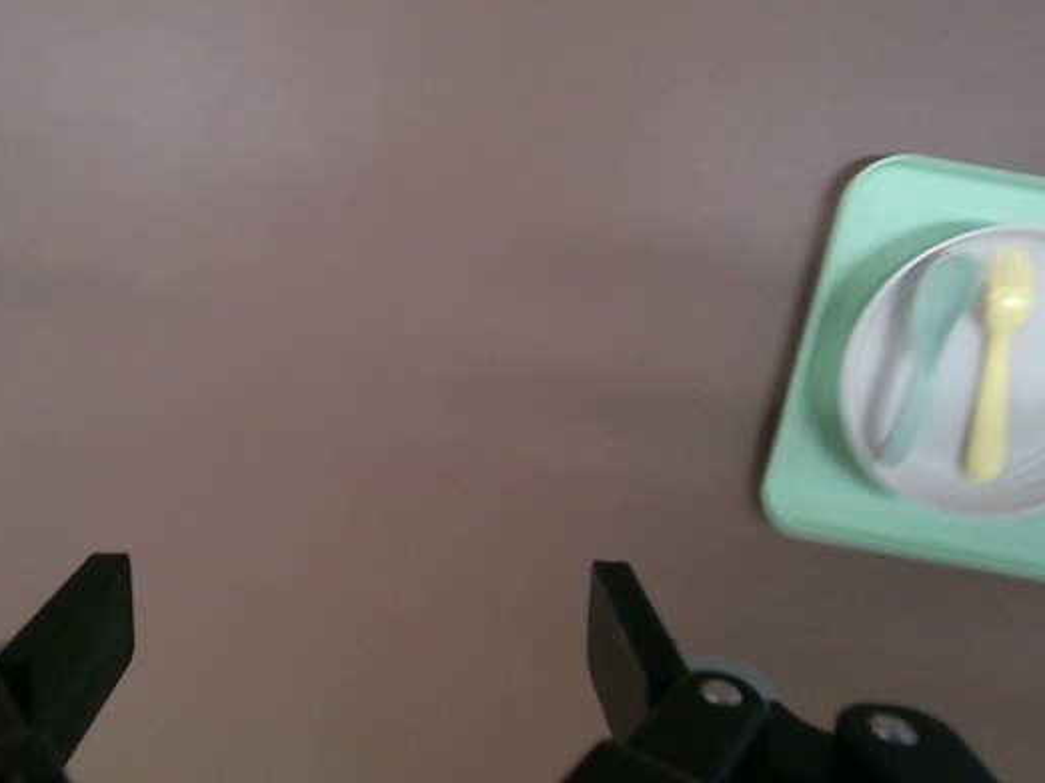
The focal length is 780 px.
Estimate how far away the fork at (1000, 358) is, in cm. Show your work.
Physical size ~ 15.0 cm
Opposite edges: (985, 479), (1015, 250)
Size in pixels = sqrt((1015 - 985)**2 + (479 - 250)**2) = 231 px
Depth = focal length * physical size / size in pixels = 780 * 15.0 / 231 = 50.6 cm
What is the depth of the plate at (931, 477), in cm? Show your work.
Physical size ~ 17.5 cm
Opposite edges: (941, 243), (941, 509)
Size in pixels = 509 - 243 = 266 px
Depth = focal length * physical size / size in pixels = 780 * 17.5 / 266 = 51.3 cm
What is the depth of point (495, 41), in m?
0.51
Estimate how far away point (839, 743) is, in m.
0.10
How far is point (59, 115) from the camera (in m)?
0.53
